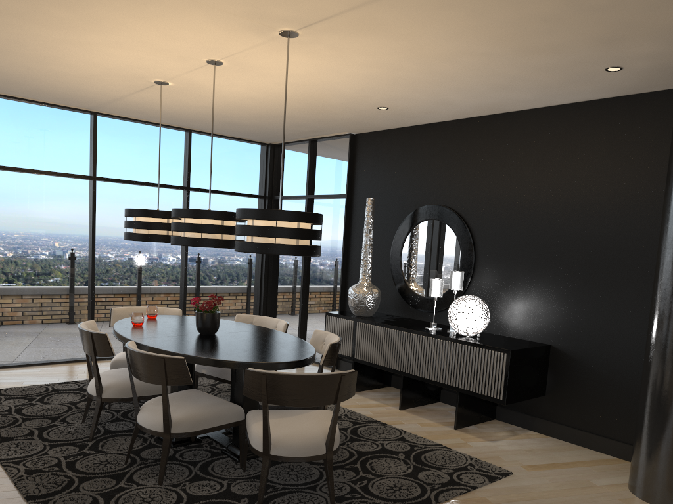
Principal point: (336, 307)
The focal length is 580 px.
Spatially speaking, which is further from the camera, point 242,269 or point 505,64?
point 242,269

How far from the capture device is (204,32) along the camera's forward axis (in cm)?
355

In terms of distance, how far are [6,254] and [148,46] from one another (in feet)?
10.3

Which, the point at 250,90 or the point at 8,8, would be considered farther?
the point at 250,90

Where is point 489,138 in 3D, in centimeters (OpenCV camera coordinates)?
(139, -153, 524)

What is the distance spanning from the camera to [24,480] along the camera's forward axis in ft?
11.1

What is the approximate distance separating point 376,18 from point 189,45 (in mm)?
1361

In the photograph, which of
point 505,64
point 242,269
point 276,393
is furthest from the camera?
point 242,269

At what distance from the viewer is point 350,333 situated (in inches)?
230

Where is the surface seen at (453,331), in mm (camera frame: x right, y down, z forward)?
(1062, 214, 5252)

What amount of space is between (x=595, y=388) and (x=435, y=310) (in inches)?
66.3

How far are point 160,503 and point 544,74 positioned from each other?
367 cm

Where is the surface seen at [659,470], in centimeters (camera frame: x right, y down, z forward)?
(200, 101, 359)

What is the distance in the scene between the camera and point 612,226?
14.6 ft

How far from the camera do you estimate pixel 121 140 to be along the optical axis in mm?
6488

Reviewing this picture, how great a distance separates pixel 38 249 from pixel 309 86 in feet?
11.3

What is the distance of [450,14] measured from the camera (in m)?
3.04

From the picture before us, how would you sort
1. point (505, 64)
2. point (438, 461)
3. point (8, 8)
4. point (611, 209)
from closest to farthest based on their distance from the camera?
point (8, 8) → point (505, 64) → point (438, 461) → point (611, 209)

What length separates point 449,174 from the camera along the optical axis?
18.3ft

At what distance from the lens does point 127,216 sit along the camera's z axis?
476cm

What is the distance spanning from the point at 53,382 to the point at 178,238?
2.51 m

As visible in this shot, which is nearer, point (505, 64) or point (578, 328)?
point (505, 64)

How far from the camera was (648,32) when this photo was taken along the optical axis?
3122 millimetres
